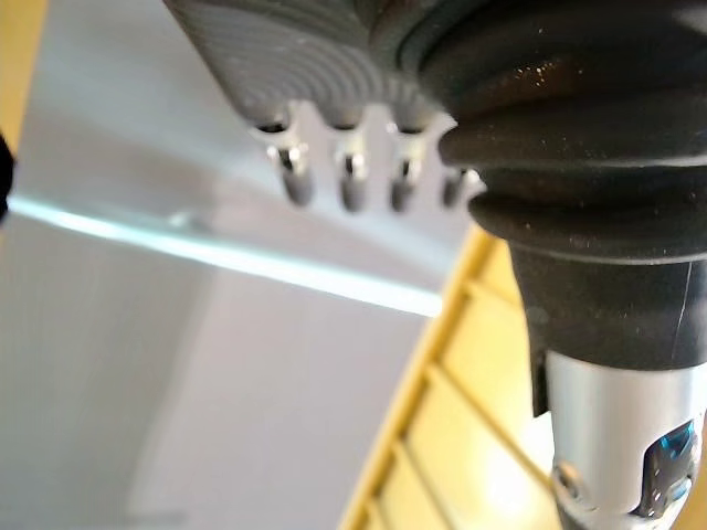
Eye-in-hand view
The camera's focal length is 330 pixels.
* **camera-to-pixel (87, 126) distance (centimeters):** 59.2
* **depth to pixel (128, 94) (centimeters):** 59.7
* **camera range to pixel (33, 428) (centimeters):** 74.2
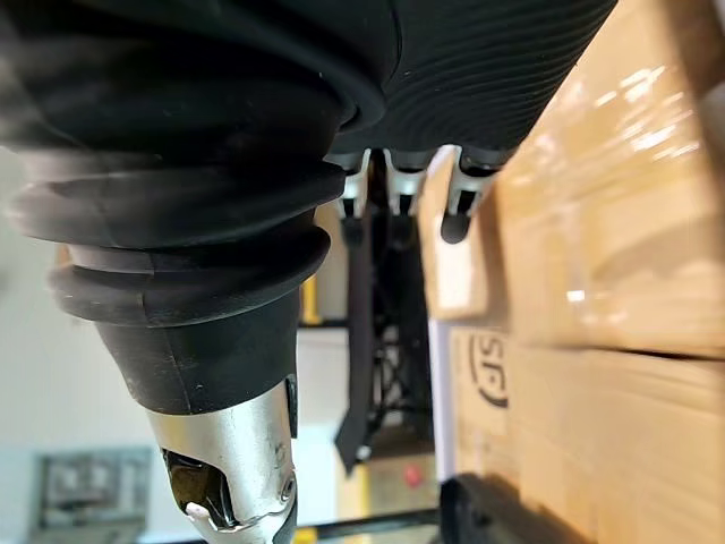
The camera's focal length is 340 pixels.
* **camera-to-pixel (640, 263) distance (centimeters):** 18.0
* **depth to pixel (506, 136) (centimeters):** 8.7
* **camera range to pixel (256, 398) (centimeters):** 8.1
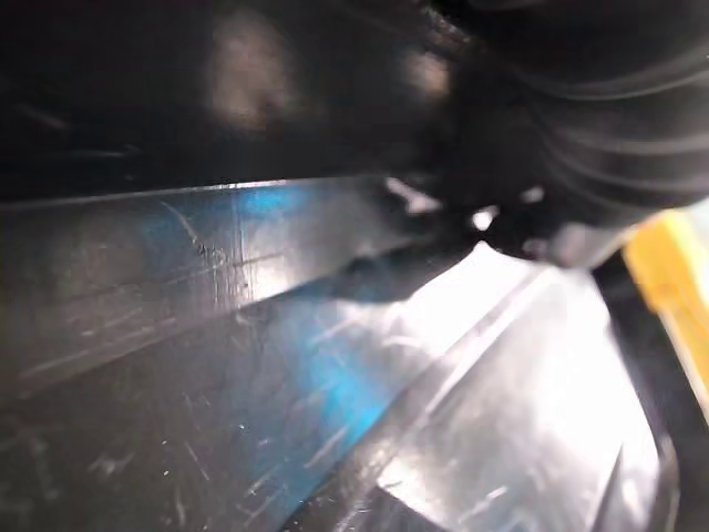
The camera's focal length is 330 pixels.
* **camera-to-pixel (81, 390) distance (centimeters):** 4.1
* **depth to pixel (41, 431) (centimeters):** 3.7
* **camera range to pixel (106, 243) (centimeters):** 4.7
